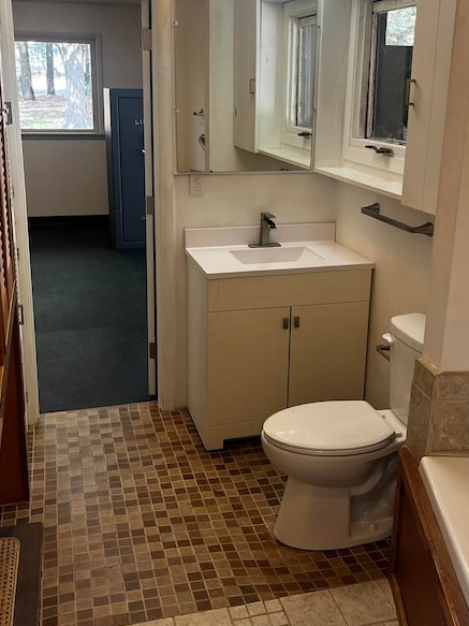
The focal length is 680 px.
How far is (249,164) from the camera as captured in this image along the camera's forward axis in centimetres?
329

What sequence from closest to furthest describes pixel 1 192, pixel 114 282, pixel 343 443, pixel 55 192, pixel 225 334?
pixel 1 192, pixel 343 443, pixel 225 334, pixel 114 282, pixel 55 192

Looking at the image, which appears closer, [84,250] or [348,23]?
[348,23]

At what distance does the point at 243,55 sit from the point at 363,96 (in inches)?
23.4

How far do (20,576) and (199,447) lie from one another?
1.33 m

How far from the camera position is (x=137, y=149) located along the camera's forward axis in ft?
20.0

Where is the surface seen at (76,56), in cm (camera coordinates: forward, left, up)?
(680, 160, 260)

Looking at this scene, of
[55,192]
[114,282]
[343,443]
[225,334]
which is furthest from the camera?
[55,192]

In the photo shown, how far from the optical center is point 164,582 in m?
2.36

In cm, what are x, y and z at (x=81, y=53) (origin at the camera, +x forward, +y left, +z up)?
(679, 155, 263)

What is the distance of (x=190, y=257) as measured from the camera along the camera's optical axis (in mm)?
3180

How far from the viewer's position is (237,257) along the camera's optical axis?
3.28m

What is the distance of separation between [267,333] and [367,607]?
1193 millimetres

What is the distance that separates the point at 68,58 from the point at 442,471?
613 cm

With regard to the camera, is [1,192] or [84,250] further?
[84,250]

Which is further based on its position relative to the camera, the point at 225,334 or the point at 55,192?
the point at 55,192

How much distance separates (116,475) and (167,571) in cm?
65

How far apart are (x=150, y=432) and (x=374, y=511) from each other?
118 centimetres

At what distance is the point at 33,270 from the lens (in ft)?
18.8

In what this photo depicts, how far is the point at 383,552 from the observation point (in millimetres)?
2523

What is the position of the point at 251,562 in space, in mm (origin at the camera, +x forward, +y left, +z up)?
(2460, -61, -873)

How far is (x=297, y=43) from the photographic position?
322cm

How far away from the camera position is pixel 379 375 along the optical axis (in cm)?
317
